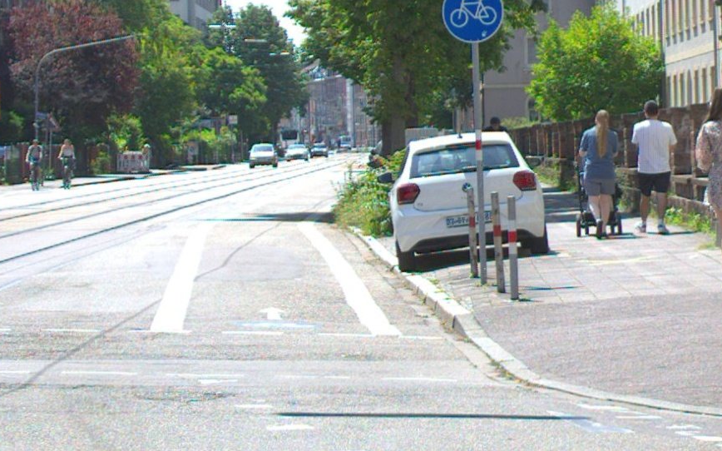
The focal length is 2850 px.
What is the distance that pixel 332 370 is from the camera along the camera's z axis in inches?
738

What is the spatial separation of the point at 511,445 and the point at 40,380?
4892 mm

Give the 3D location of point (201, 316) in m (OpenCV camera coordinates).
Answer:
(-1.33, 0.76, 23.97)

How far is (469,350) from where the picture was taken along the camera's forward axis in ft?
68.8

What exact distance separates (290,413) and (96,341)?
5.34 m

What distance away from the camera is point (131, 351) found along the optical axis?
20.1 m

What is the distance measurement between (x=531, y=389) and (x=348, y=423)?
101 inches

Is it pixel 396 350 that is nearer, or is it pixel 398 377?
pixel 398 377

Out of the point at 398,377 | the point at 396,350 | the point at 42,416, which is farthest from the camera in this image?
the point at 396,350

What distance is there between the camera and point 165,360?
19284mm

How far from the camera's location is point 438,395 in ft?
56.3

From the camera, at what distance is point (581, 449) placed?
541 inches

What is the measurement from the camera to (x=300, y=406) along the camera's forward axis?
16246mm

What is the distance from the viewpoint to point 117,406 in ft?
53.2

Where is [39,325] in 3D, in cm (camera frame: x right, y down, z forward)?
(-255, 79, 2272)

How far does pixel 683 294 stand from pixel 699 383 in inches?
247

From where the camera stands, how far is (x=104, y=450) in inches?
537

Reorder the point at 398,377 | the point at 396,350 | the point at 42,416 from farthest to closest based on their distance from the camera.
1. the point at 396,350
2. the point at 398,377
3. the point at 42,416

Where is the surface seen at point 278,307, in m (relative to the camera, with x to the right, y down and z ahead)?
(-0.74, 0.73, 25.52)

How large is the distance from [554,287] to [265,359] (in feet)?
22.1

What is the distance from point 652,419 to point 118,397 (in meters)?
3.20

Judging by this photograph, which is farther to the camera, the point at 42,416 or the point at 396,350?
the point at 396,350
